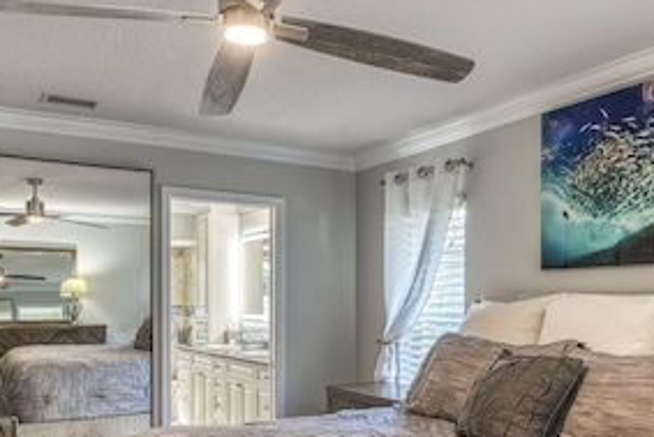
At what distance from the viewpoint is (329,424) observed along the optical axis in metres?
2.72

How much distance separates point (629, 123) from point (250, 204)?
2.55 meters

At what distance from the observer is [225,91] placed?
7.77ft

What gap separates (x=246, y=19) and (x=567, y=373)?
63.6 inches

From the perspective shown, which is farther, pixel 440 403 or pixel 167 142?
pixel 167 142

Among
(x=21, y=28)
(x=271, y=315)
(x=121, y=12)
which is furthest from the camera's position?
(x=271, y=315)

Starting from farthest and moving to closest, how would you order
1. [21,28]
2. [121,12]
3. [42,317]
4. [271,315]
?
[271,315] → [42,317] → [21,28] → [121,12]

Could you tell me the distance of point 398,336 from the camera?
438 centimetres

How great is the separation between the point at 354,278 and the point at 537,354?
2597mm

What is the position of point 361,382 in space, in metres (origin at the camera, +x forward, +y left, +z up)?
(4.72, -0.26, -1.23)

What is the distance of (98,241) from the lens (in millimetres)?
4096

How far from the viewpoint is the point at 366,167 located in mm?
5060

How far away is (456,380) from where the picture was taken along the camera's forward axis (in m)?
2.81

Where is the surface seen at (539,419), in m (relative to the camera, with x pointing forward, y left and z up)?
(2.22, -0.74, -0.71)

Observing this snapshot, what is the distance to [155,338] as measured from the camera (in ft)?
13.8

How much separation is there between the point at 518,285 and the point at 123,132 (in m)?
2.61

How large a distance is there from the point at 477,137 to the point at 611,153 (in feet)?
3.14

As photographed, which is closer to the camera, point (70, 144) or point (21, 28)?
point (21, 28)

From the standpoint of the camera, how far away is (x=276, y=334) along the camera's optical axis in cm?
471

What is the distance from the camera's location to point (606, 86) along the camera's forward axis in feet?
10.8

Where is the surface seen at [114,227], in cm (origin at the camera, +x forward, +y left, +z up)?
(414, 135, -8)

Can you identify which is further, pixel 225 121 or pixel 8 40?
pixel 225 121

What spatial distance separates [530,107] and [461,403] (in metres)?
1.76
